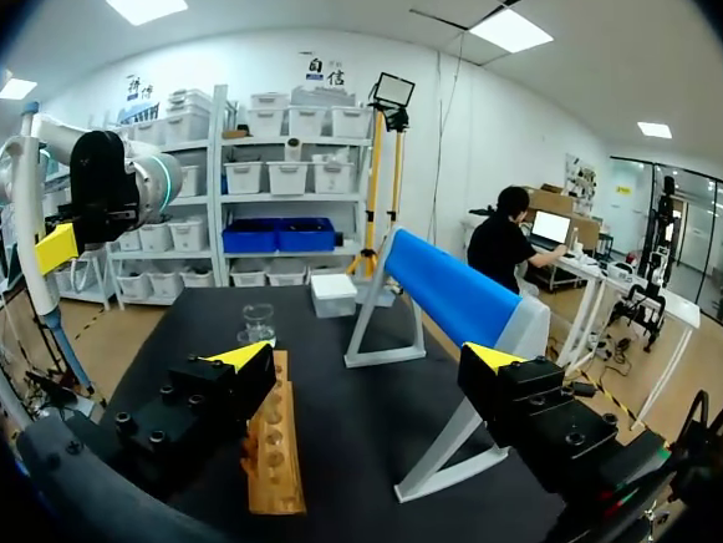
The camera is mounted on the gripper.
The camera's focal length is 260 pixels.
What's the z-distance of the spot at column 357, row 62 from the camera? Use centimetres. Format: JSON Answer: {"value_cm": 192.4}
Identify the one closer to the camera: the spot at column 234, row 373 or the spot at column 432, row 272. Format: JSON Answer: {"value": "spot at column 234, row 373"}
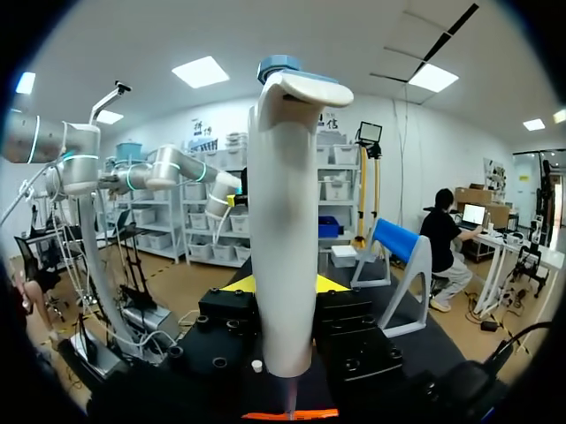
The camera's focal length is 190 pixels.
What's the z-distance of the spot at column 169, row 257 from the camera? Use centimetres. Format: JSON Answer: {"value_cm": 259.2}
Identify the one closer to the camera: the spot at column 233, row 73 or the spot at column 213, row 191. Format: JSON Answer: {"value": "spot at column 213, row 191"}
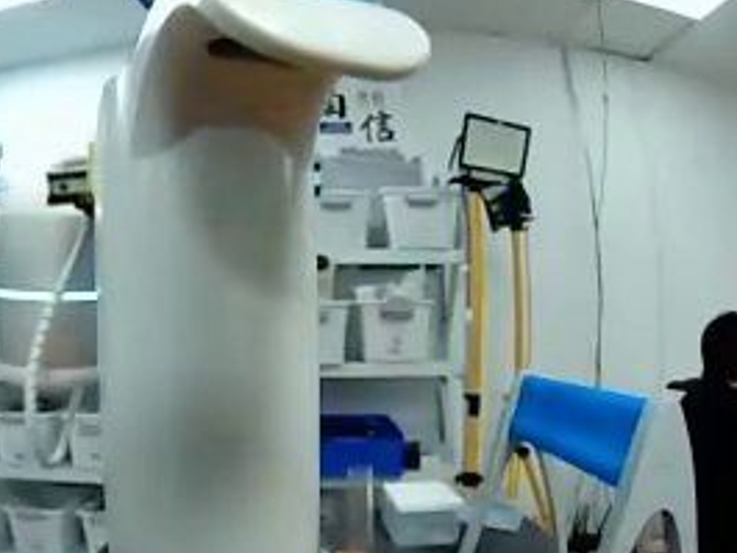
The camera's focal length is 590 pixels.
What's the z-distance of the spot at column 460, row 218 from the camera? Use centimetres. Format: JSON Answer: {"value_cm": 230.4}
Identify the one closer to the camera: the spot at column 84, row 529 or the spot at column 590, row 112. Format: JSON Answer: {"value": "spot at column 84, row 529"}
